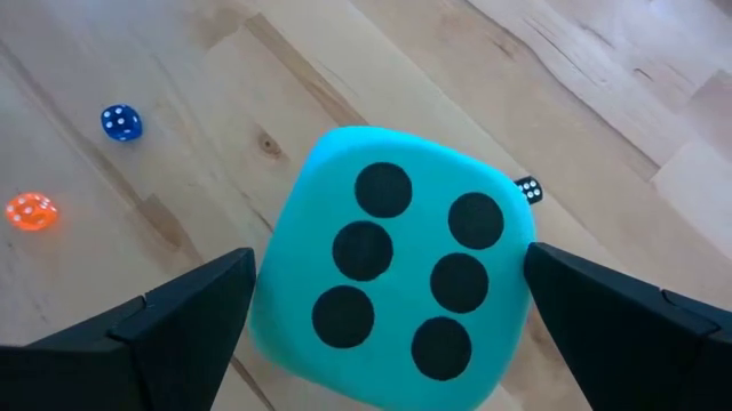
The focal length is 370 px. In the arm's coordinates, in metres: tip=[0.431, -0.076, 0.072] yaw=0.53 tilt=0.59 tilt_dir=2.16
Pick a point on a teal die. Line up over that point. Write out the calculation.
Teal die: pixel (394, 284)
Going straight down, the gripper lands at: (400, 267)
Gap right in the picture ≈ -0.003 m
Gap up in the picture ≈ -0.004 m
Picture right, in the arm's axes = (cos(yaw), sin(yaw)) = (cos(0.53), sin(0.53)) = (0.863, 0.506)
Picture up, in the arm's axes = (-sin(yaw), cos(yaw)) = (-0.506, 0.863)
Move = gap right × picture right + gap up × picture up = -0.003 × (0.863, 0.506) + (-0.004) × (-0.506, 0.863) = (-0.001, -0.005) m
New position = tip + move = (0.431, -0.076) + (-0.001, -0.005) = (0.430, -0.081) m
Distance to move = √((-0.001)² + (-0.005)²) = 0.005 m
Lined up before the move (within 0.02 m)? 0.005 < 0.02, so yes
